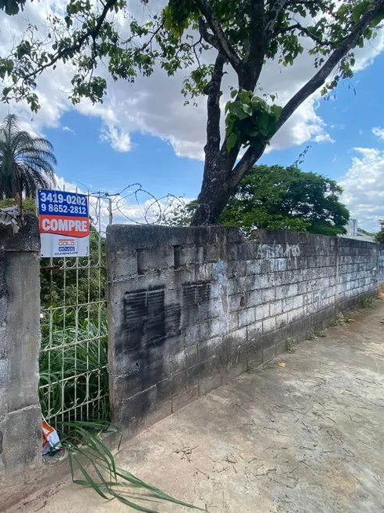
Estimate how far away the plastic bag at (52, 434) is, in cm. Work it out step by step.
Edges: (42, 417), (43, 454)
Real span ≈ 21.5 cm
Apparent span = √((43 - 42)² + (454 - 417)²) = 37 px
Focal length ≈ 320 px
Distance = focal length × real span / apparent span = 320 × 21.5 / 37 = 185.9 cm
